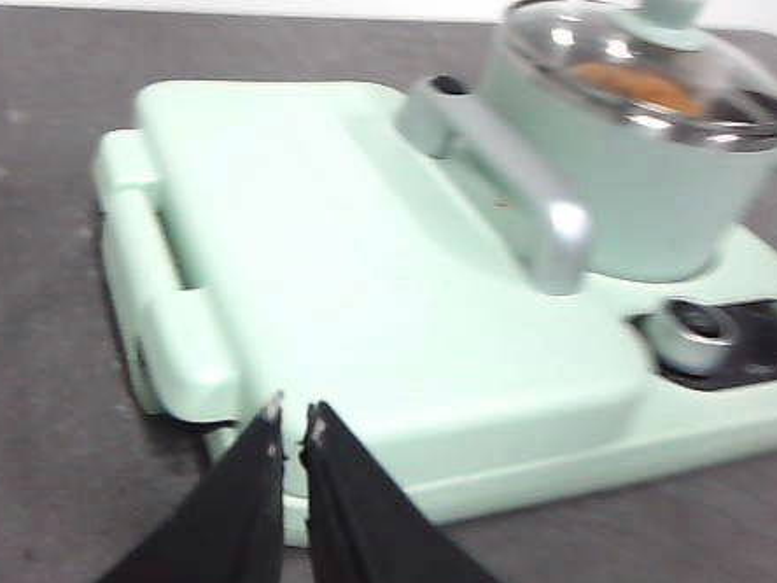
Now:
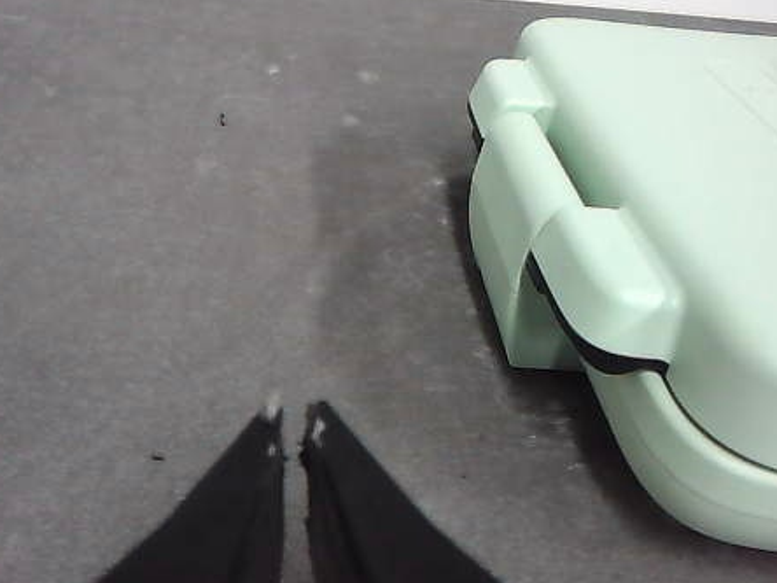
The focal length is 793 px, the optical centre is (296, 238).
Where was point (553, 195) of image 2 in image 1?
[150, 281]
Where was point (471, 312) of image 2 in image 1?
[116, 366]
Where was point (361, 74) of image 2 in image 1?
[10, 114]
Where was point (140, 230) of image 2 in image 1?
out of view
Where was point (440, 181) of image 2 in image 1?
[88, 231]
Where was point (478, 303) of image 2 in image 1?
[121, 357]
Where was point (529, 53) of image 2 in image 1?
[141, 121]
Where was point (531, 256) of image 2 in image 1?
[138, 335]
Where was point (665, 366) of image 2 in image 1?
[234, 423]
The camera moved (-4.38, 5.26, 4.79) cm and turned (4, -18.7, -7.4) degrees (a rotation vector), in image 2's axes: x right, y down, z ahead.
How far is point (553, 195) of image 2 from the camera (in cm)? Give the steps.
Same point in image 1: (150, 281)
Lens distortion: small
Corrected for the turn = (150, 281) rotated by (-4, 18.7, 7.4) degrees = (403, 334)
Disparity in x = 403 - 553 = -150 px
Pixels from centre = 403 - 296 = 107 px
Depth = (focal length * move right - pixels from centre * move ahead) / disparity = (793 * (-4.38) - 107 * 4.79) / (-150) = (-3473.34 - 512.53) / (-150) = -3985.87 / (-150) = 26.6 cm
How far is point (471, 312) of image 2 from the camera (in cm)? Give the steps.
Same point in image 1: (116, 366)
Lens distortion: small
Corrected for the turn = (116, 366) rotated by (-4, 18.7, 7.4) degrees = (358, 413)
Disparity in x = 358 - 471 = -113 px
Pixels from centre = 358 - 296 = 62 px
Depth = (focal length * move right - pixels from centre * move ahead) / disparity = (793 * (-4.38) - 62 * 4.79) / (-113) = (-3473.34 - 296.98) / (-113) = -3770.32 / (-113) = 33.4 cm
